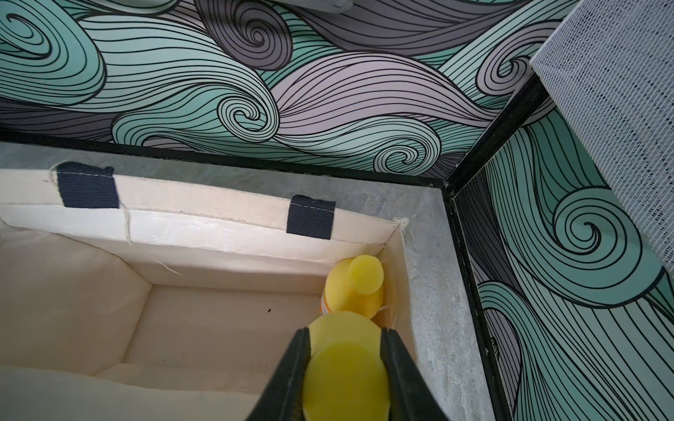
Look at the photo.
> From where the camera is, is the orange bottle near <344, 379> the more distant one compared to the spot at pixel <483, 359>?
No
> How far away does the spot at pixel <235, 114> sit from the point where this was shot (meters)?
Around 0.457 m
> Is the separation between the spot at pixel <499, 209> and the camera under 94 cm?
Yes
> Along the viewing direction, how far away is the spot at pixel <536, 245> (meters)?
Around 0.383 m
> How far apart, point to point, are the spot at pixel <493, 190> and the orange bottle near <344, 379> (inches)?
Around 20.2 in
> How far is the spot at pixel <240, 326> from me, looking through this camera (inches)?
Around 13.9 in
